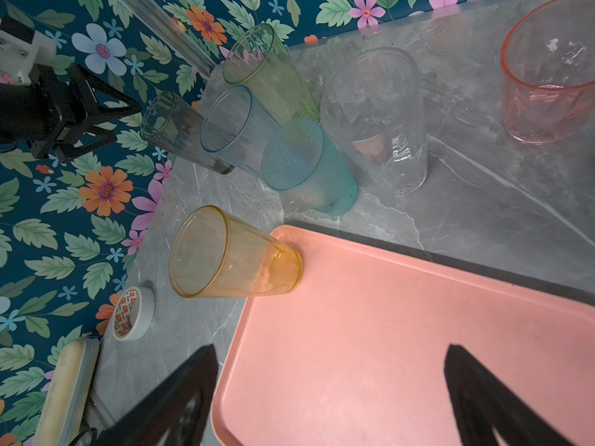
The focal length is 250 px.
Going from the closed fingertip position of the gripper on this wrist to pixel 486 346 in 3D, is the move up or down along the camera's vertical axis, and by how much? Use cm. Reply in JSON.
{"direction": "down", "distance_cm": 5.7}

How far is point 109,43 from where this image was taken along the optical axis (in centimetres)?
58.1

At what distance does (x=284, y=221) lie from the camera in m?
0.39

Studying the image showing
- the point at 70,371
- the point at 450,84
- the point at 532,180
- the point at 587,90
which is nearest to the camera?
the point at 587,90

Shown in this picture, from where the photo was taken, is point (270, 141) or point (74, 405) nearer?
point (270, 141)

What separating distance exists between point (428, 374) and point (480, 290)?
0.09 metres

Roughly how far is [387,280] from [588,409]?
0.17 m

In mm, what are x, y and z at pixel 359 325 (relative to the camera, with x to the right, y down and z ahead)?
(72, 108, 282)

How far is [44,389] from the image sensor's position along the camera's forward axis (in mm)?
607

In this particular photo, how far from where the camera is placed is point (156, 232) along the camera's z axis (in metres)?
0.60

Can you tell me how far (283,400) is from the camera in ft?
1.02

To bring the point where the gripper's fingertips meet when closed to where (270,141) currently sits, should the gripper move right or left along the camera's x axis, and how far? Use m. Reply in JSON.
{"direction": "left", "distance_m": 0.038}

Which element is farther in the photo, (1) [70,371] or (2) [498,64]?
(1) [70,371]

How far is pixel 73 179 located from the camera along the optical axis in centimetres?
58.2

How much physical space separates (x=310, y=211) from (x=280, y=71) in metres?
0.17

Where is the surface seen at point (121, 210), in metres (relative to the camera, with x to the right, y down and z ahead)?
(-0.412, -0.030, 0.652)

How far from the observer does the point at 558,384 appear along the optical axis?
0.18m

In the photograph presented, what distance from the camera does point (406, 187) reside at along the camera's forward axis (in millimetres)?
272

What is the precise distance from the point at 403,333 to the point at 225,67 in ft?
1.21

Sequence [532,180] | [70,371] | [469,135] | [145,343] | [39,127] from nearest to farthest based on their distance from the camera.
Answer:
[532,180] → [469,135] → [39,127] → [145,343] → [70,371]

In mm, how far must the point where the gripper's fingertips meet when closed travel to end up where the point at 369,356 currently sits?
205

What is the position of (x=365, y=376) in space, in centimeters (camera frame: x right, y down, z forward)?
(7.4, 15.3, 26.4)

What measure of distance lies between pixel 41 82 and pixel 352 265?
41.3 centimetres

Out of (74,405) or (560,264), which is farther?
(74,405)

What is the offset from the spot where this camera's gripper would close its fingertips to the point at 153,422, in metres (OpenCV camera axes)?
(-0.045, -0.004, -0.030)

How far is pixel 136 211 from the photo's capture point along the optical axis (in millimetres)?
675

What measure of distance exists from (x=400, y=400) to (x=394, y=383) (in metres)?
0.01
